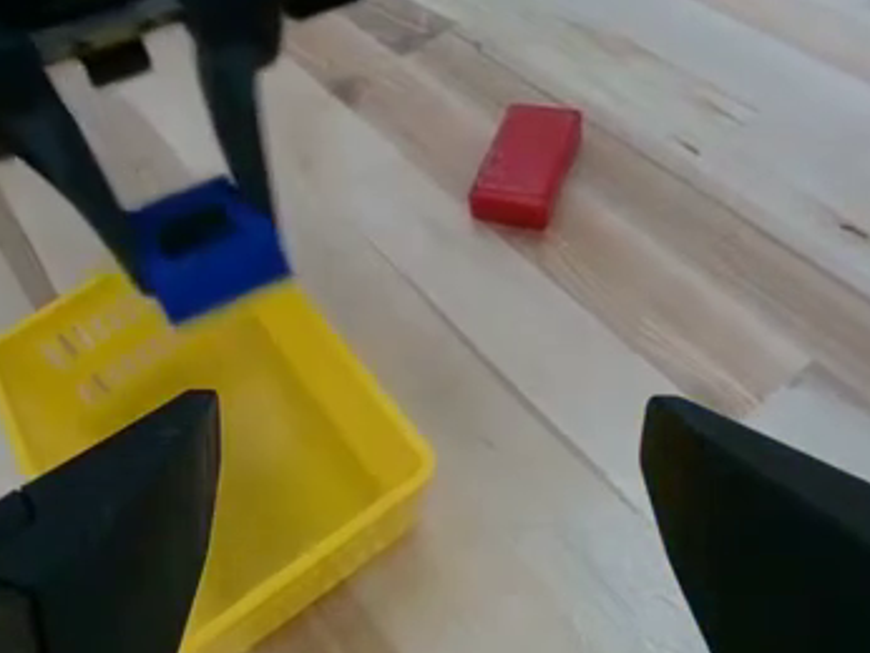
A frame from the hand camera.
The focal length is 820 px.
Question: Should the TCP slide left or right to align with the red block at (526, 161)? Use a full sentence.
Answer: With the gripper as reference, the red block at (526, 161) sits to the right.

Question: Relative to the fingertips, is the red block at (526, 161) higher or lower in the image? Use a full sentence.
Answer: The red block at (526, 161) is higher in the image.

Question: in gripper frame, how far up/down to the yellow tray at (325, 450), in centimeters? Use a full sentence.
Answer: The up/down move of the end effector in its own frame that lines it up with the yellow tray at (325, 450) is 12 cm down.

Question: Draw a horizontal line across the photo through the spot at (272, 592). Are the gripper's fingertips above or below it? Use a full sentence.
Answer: In the photo, the gripper's fingertips are above the spot at (272, 592).

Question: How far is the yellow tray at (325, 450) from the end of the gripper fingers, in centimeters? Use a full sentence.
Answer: The Euclidean distance from the gripper fingertips to the yellow tray at (325, 450) is 22 cm.

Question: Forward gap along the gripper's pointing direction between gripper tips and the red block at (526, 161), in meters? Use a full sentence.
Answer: The remaining forward travel before the fingers are even with the red block at (526, 161) is 0.27 m.

